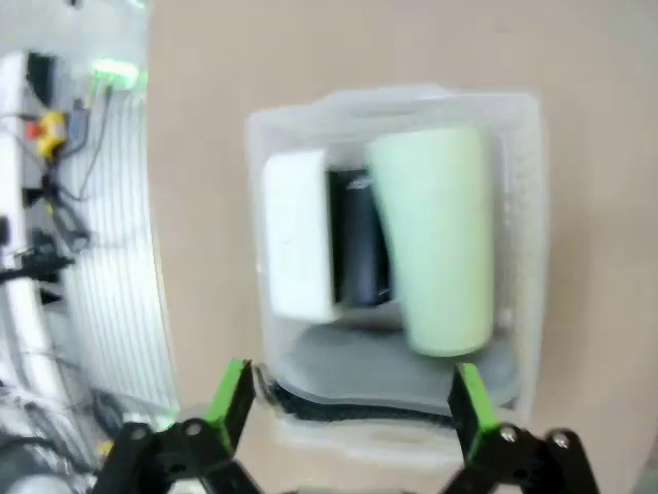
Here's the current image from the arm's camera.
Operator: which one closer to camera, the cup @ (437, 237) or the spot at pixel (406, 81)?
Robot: The cup @ (437, 237).
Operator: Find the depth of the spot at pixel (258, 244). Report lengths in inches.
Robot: 16 in.
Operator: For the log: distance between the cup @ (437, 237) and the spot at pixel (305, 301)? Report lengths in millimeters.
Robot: 110 mm.
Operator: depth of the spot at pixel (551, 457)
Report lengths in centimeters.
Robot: 7 cm.
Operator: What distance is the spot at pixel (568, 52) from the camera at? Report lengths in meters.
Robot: 0.23 m.
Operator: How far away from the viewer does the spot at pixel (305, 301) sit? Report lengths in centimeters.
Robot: 28 cm.
